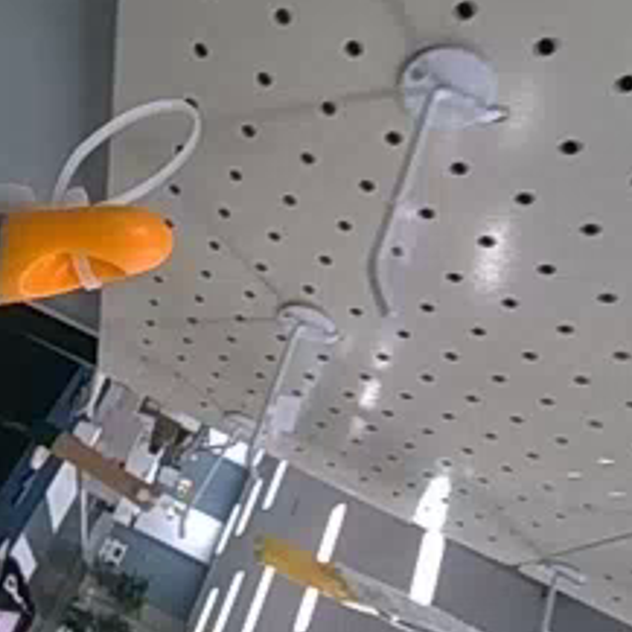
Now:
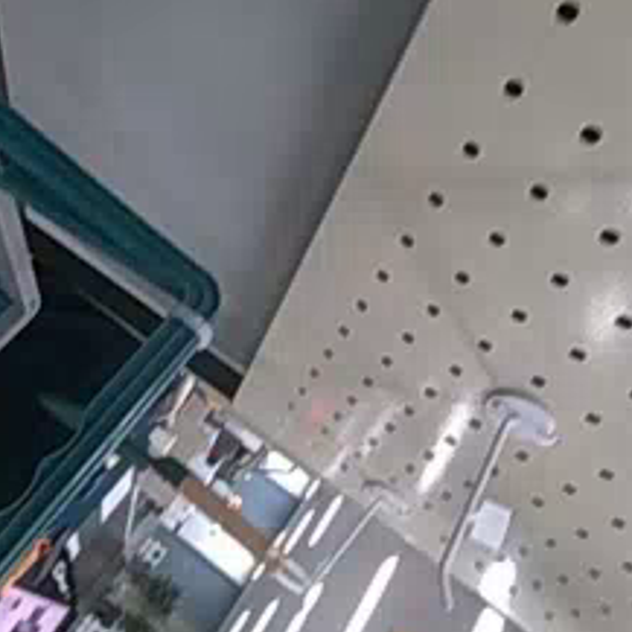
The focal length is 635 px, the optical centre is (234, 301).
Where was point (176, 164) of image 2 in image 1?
out of view
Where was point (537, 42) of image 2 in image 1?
[201, 11]
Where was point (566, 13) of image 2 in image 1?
out of view
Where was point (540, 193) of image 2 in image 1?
[249, 132]
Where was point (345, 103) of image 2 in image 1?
[103, 79]
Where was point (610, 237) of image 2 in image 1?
[309, 158]
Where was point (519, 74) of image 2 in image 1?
[199, 38]
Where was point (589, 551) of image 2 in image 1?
[398, 427]
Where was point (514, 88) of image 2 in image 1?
[202, 50]
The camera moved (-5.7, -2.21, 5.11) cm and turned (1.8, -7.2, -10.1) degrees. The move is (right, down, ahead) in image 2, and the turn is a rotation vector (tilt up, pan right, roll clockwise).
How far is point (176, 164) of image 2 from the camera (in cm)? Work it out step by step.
In image 1: out of view, so can't triangulate
Estimated depth ~ 39.6 cm
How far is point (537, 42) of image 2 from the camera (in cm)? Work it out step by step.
In image 1: (201, 11)
Lens distortion: small
With the camera's turn undone = (201, 11) rotated by (-1.8, 7.2, 10.1) degrees = (330, 39)
Shift in x = 330 - 537 = -207 px
Pixels from centre = 330 - 234 = 96 px
Depth = (focal length * move right - pixels from centre * move ahead) / shift = (635 * (-5.7) - 96 * 5.11) / (-207) = (-3619.5 - 490.56) / (-207) = -4110.06 / (-207) = 19.9 cm
